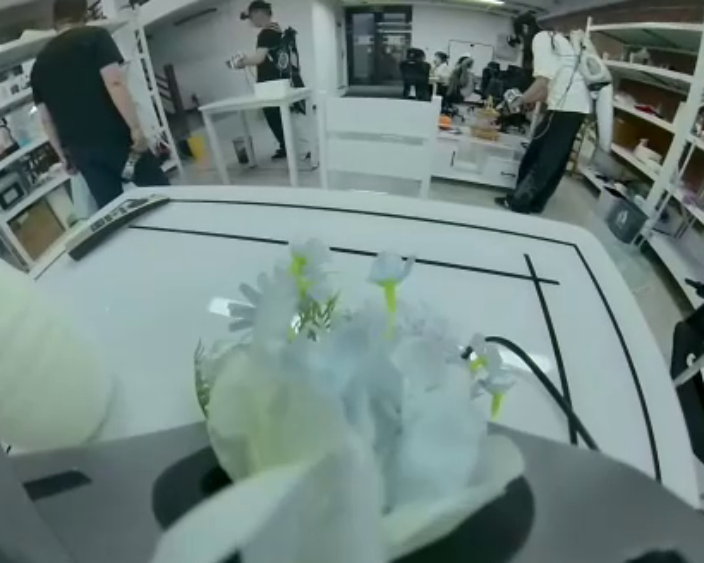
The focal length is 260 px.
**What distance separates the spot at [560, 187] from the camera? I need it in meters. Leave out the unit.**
2.21

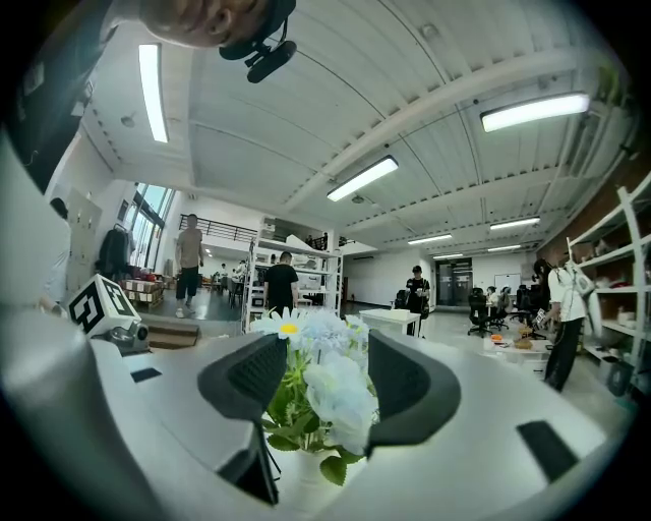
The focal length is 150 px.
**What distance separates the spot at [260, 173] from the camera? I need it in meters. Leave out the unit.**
2.33

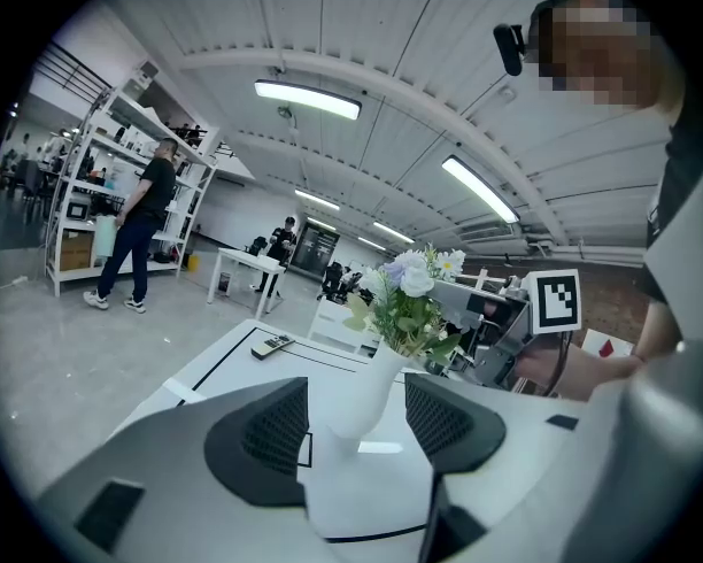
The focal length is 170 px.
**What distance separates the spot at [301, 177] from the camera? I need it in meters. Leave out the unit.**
4.00

